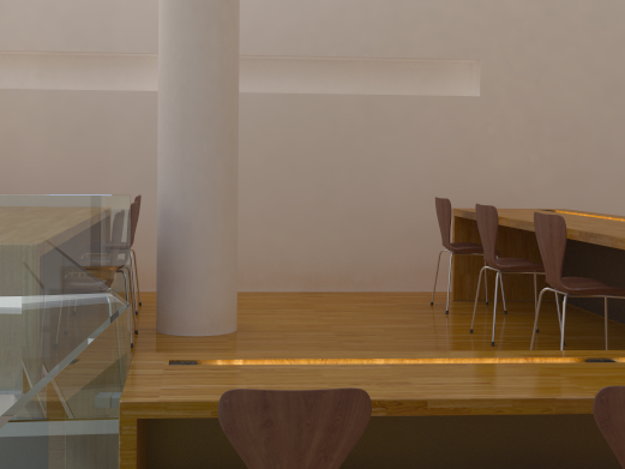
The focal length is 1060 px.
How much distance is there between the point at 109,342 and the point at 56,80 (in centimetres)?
455

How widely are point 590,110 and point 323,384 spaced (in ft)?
16.4

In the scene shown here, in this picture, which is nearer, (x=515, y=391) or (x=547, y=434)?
(x=515, y=391)

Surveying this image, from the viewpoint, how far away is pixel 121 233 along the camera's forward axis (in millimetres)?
3654

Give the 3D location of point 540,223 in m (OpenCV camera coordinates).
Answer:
(0.97, -0.05, 4.55)

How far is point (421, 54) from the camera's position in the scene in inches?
292

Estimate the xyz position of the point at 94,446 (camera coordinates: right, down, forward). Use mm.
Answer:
(-607, 589, 2970)

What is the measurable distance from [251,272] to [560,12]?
2.86m

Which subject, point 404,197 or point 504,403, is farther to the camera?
point 404,197

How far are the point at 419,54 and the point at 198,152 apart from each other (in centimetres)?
255

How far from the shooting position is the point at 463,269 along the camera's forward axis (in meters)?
7.03

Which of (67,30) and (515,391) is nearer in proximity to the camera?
(515,391)

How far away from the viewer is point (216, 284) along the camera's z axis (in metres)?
5.50

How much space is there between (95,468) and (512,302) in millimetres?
4437

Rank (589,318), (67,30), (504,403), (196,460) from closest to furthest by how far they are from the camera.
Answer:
(504,403)
(196,460)
(589,318)
(67,30)

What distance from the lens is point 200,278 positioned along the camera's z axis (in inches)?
215

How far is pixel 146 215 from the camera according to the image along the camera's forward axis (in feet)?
23.9

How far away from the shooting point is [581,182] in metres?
7.62

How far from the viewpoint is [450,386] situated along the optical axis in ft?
10.5

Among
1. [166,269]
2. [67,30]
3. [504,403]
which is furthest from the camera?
[67,30]

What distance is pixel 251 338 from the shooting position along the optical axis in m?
5.42

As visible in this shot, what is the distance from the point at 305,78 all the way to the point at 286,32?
0.40 meters

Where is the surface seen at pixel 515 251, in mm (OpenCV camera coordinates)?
(1335, 108, 7062)
